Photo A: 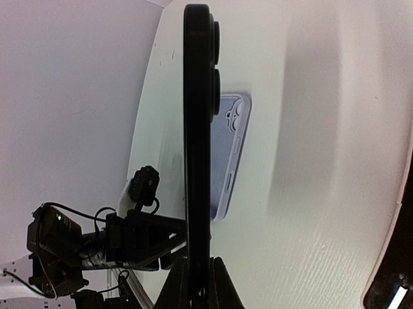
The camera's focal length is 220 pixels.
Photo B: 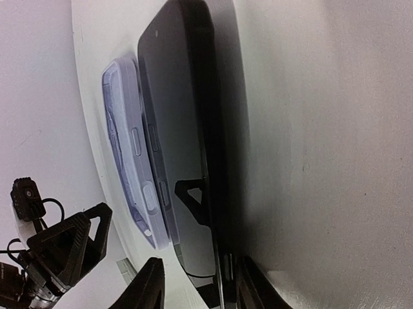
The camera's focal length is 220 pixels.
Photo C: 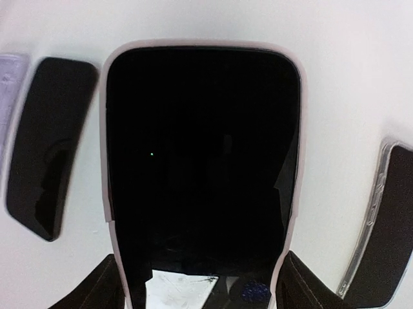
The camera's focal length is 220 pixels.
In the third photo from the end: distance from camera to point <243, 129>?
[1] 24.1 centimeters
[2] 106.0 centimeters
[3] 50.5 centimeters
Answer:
1
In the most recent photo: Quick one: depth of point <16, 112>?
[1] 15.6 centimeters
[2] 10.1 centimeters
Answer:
1
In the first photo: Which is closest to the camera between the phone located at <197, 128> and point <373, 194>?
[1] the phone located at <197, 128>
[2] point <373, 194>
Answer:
1
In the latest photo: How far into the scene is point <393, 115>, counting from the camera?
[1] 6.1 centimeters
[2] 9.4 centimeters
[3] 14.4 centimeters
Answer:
3
